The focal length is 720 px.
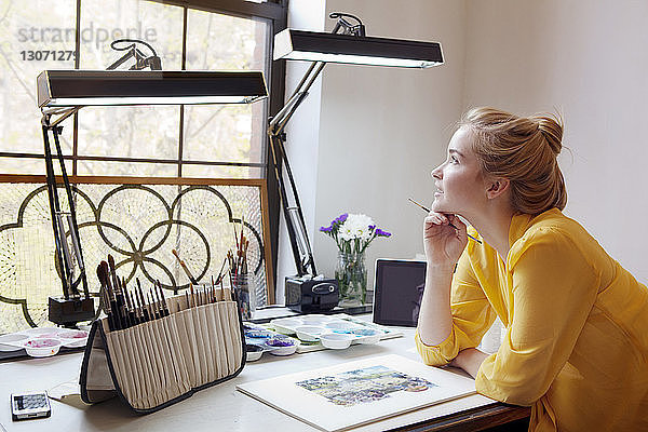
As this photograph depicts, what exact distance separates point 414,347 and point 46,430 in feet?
2.85

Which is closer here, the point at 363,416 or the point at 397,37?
the point at 363,416

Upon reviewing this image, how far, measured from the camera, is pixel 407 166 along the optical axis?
2408mm

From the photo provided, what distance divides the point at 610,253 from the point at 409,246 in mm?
648

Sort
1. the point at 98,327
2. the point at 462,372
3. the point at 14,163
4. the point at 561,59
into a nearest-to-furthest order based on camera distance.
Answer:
1. the point at 98,327
2. the point at 462,372
3. the point at 14,163
4. the point at 561,59

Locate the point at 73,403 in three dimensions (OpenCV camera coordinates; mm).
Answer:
(-426, 319, 1219)

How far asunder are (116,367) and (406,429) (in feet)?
1.59

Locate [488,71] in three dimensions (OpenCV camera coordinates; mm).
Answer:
(559, -490, 2432)

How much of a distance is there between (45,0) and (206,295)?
0.99 metres

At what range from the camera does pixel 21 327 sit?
1792 mm

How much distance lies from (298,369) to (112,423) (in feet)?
1.43

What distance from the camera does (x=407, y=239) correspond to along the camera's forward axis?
2434 mm

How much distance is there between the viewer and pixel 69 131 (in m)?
1.94

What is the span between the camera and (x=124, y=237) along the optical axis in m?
1.95

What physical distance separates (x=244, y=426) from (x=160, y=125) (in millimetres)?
1168

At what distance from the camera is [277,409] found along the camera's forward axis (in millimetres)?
1228

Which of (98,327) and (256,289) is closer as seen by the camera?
(98,327)

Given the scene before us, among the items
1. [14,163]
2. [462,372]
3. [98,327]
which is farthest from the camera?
[14,163]

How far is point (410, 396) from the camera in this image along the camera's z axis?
1311 mm

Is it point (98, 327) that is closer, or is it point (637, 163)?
point (98, 327)

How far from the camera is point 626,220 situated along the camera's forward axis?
2.05 m

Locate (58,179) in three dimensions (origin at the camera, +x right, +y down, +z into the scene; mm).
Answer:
(-678, -92, 1830)

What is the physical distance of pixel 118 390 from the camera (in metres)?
1.15
